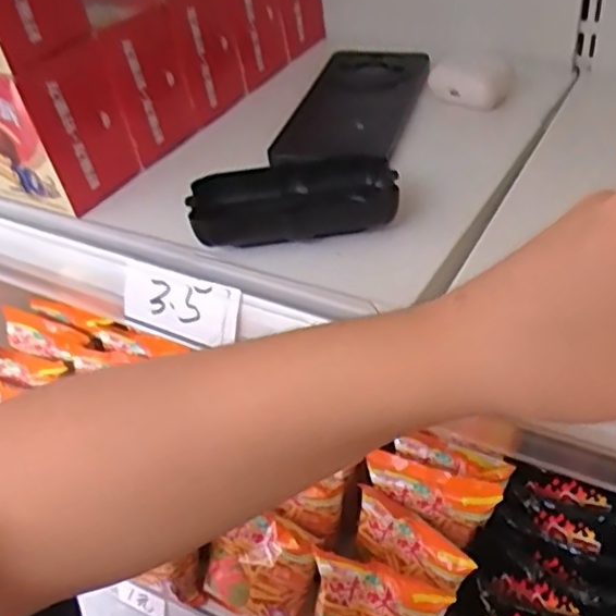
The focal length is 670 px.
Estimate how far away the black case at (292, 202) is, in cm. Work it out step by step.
Opposite edges: (188, 215), (399, 190)
Actual span parallel to the image plane ≈ 11.9 cm
Span in the image = √((399 − 188)² + (215 − 190)²) = 212 px
Depth = focal length × actual span / span in the image = 670 × 11.9 / 212 = 37.6 cm
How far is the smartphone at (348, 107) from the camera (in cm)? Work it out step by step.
Opposite edges: (269, 164), (427, 55)
Actual span parallel to the image plane ≈ 13.6 cm
Span in the image = √((427 − 269)² + (164 − 55)²) = 192 px
Depth = focal length × actual span / span in the image = 670 × 13.6 / 192 = 47.5 cm
